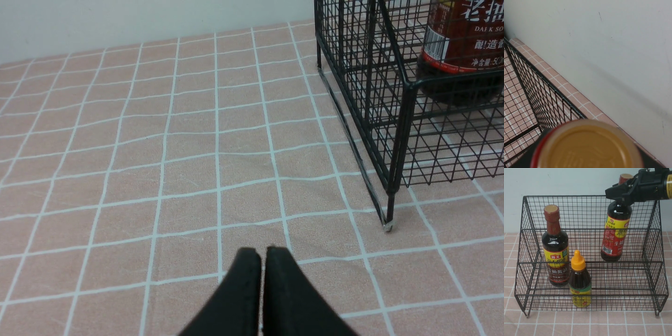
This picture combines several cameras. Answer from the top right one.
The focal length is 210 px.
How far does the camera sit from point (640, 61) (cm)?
Maybe 28.2 cm.
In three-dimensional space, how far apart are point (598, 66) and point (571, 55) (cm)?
approx 9.5 cm
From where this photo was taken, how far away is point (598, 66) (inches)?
About 14.9 in.
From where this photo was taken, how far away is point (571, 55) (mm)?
Estimated at 451 mm.
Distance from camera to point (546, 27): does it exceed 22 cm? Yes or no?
Yes
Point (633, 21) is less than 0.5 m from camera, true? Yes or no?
Yes
